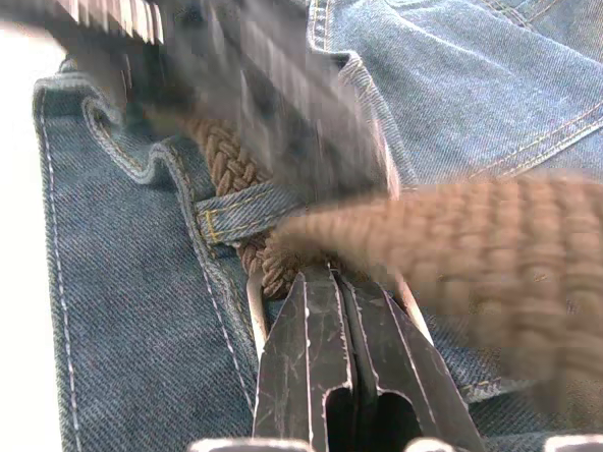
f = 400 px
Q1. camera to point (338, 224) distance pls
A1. 8.3 centimeters

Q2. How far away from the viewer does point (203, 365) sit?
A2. 10.1 centimeters

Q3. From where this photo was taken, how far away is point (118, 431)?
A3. 9.2 centimeters

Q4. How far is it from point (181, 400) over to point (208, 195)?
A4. 5.8 centimeters

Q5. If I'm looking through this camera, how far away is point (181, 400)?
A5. 9.6 centimeters

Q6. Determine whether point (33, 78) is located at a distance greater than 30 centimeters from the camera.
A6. no

